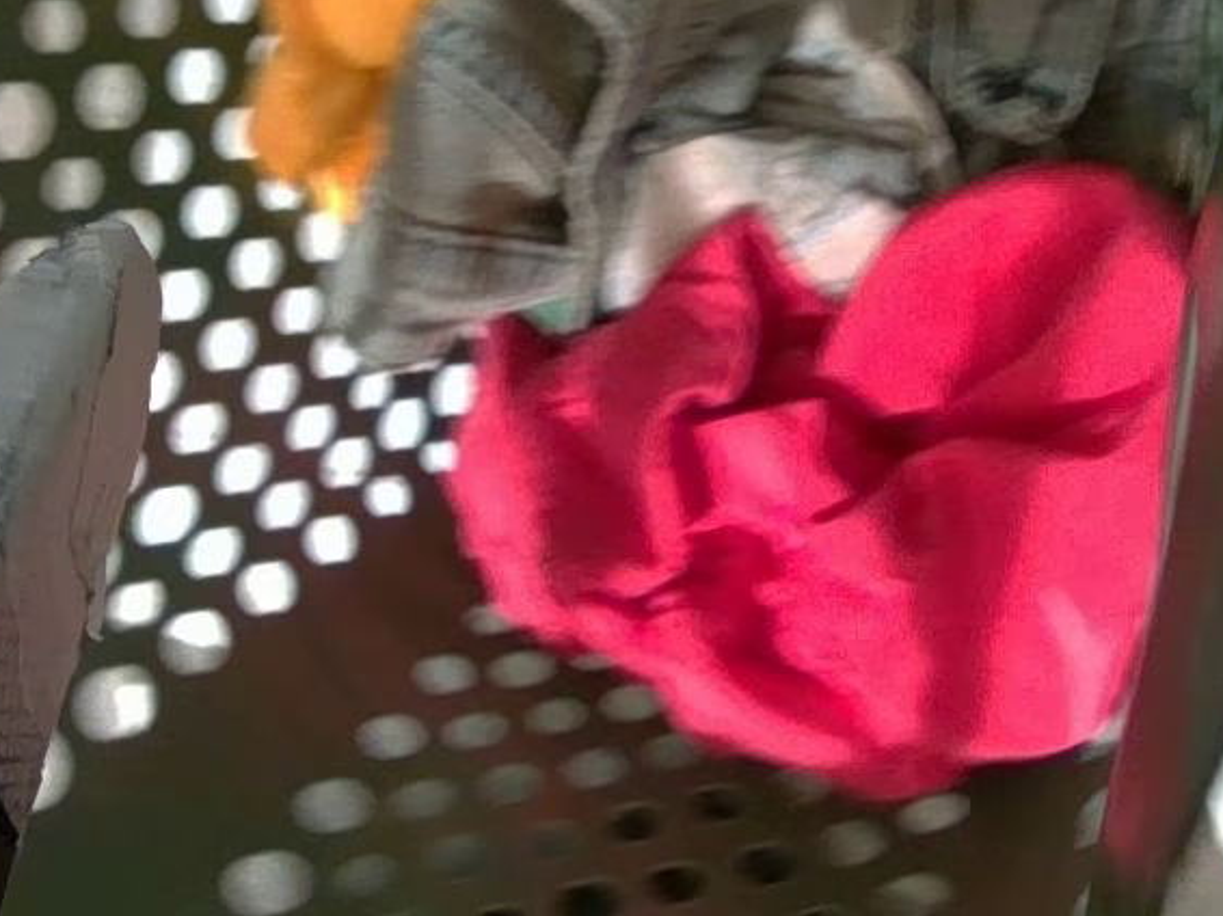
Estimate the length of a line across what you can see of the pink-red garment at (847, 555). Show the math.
True size ≈ 13.5 cm
Edges: (805, 283), (884, 796)
Size in the image = √((884 − 805)² + (796 − 283)²) = 519 px
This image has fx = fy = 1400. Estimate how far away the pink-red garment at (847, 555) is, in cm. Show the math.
Depth = focal length × true size / size in the image = 1400 × 13.5 / 519 = 36.4 cm
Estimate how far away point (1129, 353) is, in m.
0.313
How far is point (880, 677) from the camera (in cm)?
34.2
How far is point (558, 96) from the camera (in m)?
0.355
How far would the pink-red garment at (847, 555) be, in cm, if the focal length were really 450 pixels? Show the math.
Depth = focal length × true size / size in the image = 450 × 13.5 / 519 = 11.7 cm
